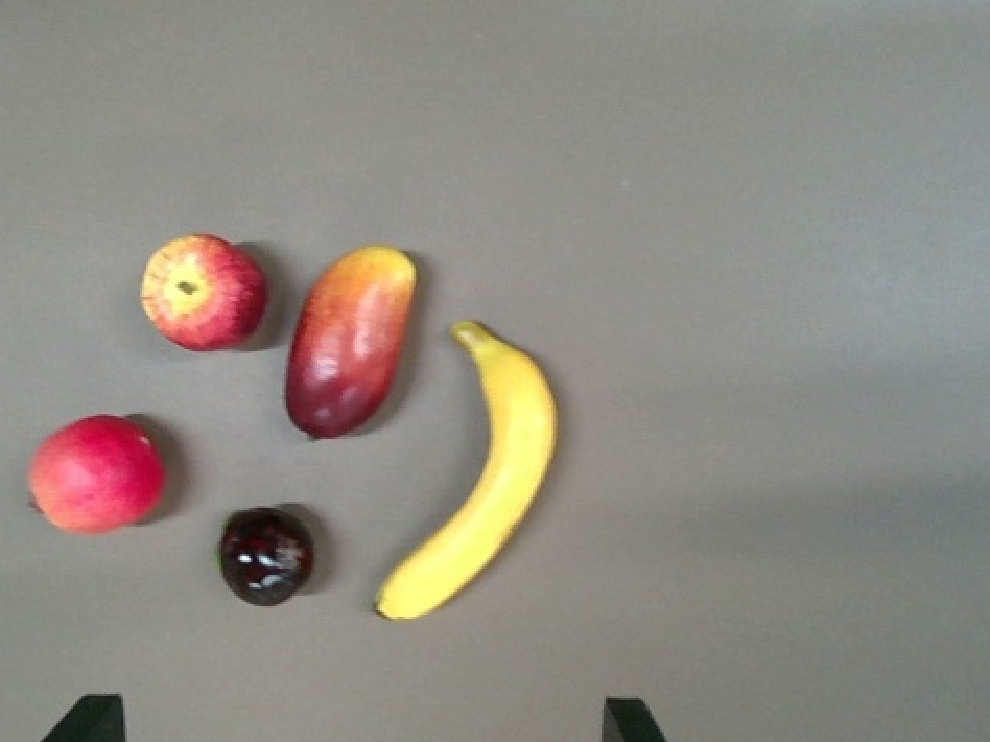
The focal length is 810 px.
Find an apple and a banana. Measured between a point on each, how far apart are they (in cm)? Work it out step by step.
Apple: pixel (201, 293), depth ≈ 47.2 cm
Banana: pixel (485, 477), depth ≈ 48.1 cm
Gap in the image plane ≈ 19.8 cm
Depth gap = 48.1 − 47.2 = 0.9 cm
Distance = √(gap in the image plane² + depth gap²) = √(19.8² + 0.9²) = 19.8 cm
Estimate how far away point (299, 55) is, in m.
0.515
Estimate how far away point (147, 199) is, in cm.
53.9
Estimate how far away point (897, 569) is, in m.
0.481
